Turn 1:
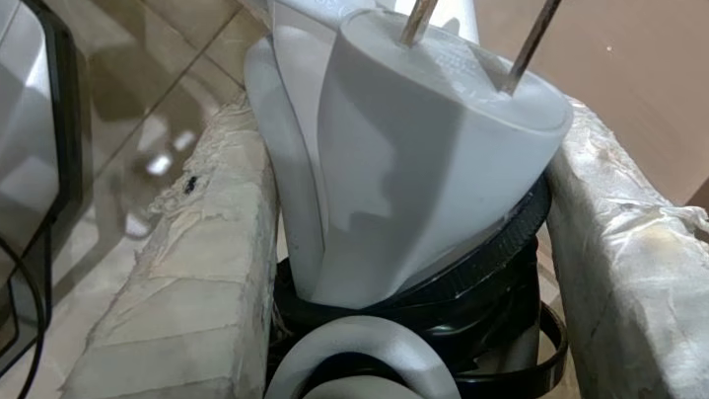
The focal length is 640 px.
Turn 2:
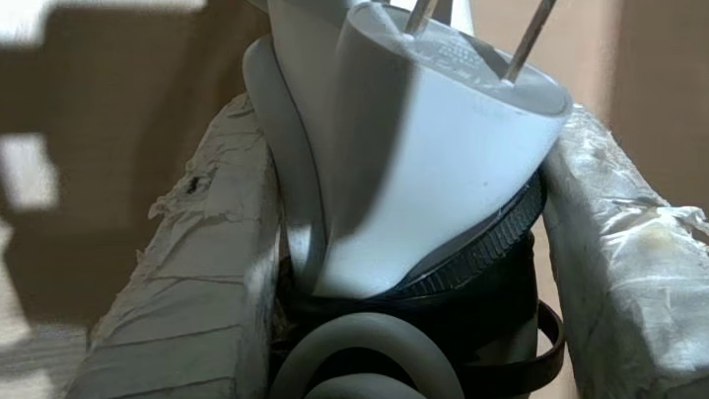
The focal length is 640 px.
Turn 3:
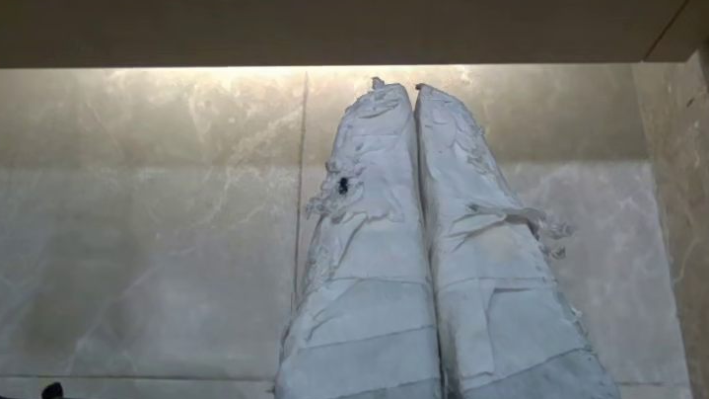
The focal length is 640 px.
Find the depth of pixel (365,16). 75.2 centimeters
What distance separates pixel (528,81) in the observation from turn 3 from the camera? 107.3 centimeters
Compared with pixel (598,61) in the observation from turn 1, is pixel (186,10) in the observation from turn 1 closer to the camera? no
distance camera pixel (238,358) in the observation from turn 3 95.0 centimeters
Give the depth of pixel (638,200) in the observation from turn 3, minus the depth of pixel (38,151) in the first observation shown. 47.1 centimeters
